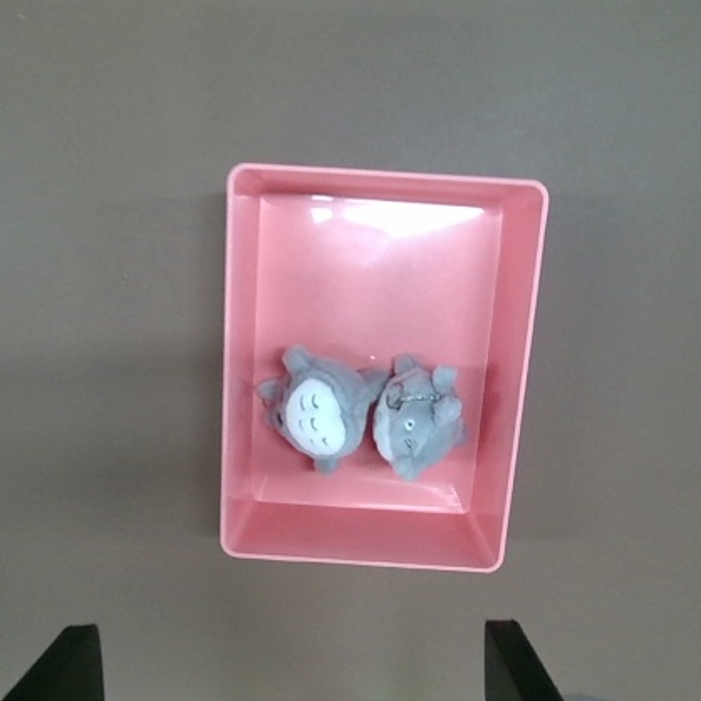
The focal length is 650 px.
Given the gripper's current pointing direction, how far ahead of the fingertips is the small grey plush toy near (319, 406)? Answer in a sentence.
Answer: Along the gripper's pointing direction, the small grey plush toy near (319, 406) lies ahead of the fingertips by 39.4 centimetres.
